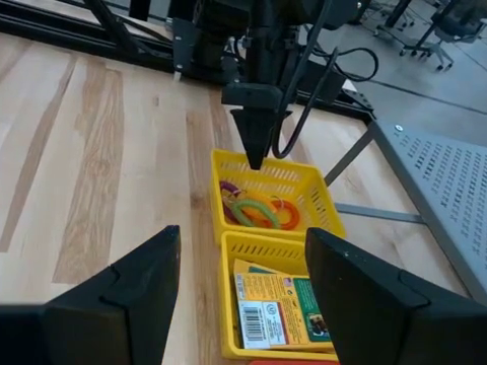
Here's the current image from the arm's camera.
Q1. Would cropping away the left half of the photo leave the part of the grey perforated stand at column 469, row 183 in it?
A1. Yes.

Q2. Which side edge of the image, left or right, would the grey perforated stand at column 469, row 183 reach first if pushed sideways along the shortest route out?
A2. Right.

